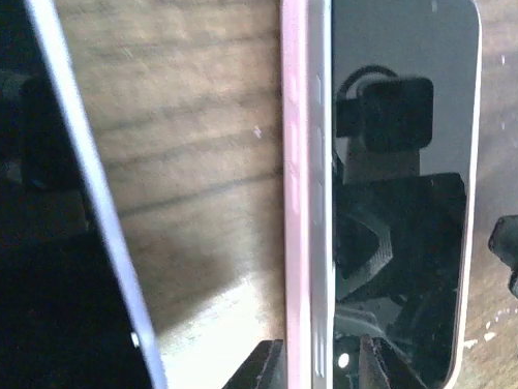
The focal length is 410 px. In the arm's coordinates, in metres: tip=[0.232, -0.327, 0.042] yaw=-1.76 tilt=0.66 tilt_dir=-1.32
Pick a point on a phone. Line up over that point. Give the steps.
Phone: pixel (75, 383)
Spot straight below the gripper: (258, 316)
Gap right in the picture ≈ -0.049 m
Gap up in the picture ≈ 0.002 m
Picture right, in the arm's axes = (cos(yaw), sin(yaw)) = (cos(-1.76), sin(-1.76)) = (-0.188, -0.982)
Picture up, in the arm's axes = (-sin(yaw), cos(yaw)) = (0.982, -0.188)
Move = gap right × picture right + gap up × picture up = -0.049 × (-0.188, -0.982) + 0.002 × (0.982, -0.188) = (0.011, 0.048) m
Goal = tip + move = (0.232, -0.327) + (0.011, 0.048) = (0.243, -0.279) m
Distance to move = √(0.011² + 0.048²) = 0.049 m
Lined up to begin with (within 0.02 m)? 0.049 ≥ 0.02, so no
